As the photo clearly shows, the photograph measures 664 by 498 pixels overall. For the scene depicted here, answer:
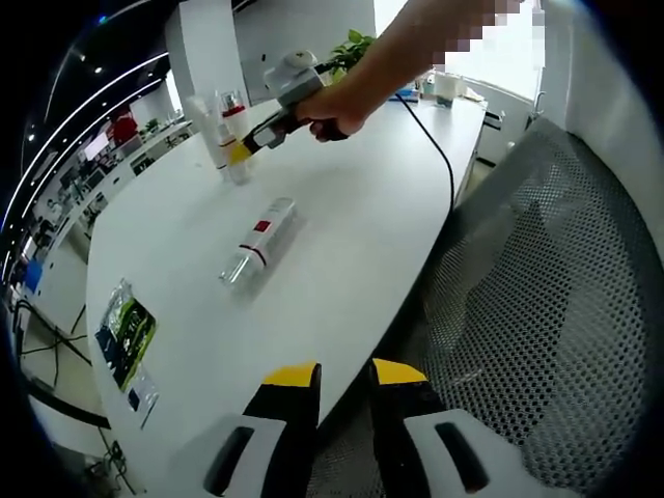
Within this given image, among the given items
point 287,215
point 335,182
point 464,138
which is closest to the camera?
point 287,215

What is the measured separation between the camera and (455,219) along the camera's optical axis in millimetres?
229

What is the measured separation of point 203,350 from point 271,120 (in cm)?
28.5

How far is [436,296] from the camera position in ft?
0.62

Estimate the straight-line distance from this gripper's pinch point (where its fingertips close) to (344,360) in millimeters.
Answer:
40

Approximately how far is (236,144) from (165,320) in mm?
285

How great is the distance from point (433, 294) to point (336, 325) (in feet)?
0.31

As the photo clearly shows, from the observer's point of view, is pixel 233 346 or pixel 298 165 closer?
pixel 233 346

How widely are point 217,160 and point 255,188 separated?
100 mm

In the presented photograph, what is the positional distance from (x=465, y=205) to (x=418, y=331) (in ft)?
0.51

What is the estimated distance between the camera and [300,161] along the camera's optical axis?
0.36 meters

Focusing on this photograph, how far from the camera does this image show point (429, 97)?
0.77 m

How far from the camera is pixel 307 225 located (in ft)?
0.82

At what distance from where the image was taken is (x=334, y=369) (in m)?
0.15

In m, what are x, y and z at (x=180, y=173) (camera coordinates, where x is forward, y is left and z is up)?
(0.441, 0.443, 0.242)

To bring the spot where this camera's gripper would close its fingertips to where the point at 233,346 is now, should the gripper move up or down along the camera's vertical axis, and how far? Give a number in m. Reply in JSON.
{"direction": "down", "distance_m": 0.023}

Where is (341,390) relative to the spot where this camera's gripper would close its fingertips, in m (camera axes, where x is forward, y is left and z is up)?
(0.017, -0.002, -0.043)

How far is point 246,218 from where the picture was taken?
0.889ft

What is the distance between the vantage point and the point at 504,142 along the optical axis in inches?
54.03

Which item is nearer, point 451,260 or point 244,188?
point 451,260

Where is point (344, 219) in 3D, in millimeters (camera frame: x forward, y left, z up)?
(251, -3, 50)

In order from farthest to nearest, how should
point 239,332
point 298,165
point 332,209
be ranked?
point 298,165 → point 332,209 → point 239,332

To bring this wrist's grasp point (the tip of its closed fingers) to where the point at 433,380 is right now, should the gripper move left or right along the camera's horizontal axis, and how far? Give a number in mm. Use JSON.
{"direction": "right", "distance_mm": 70}

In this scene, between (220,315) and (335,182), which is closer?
(220,315)

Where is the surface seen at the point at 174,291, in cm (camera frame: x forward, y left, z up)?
(20.6, 20.1, -3.4)

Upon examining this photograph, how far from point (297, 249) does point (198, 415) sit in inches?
7.67

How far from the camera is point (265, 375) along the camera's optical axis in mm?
151
